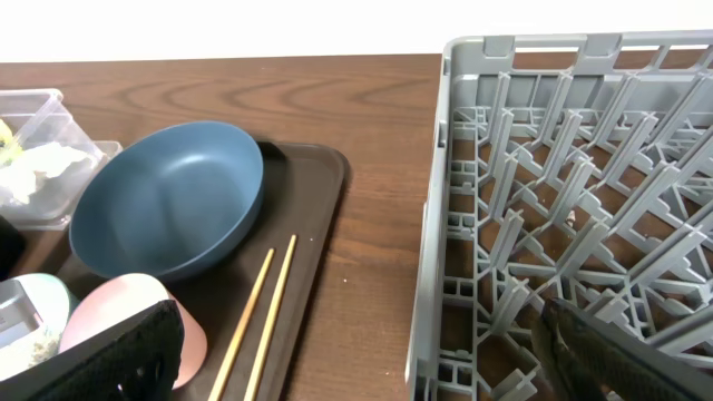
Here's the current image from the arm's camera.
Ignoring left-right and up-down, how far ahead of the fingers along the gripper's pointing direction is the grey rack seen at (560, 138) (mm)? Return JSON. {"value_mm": 245}
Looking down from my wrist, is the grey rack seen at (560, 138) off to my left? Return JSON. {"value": false}
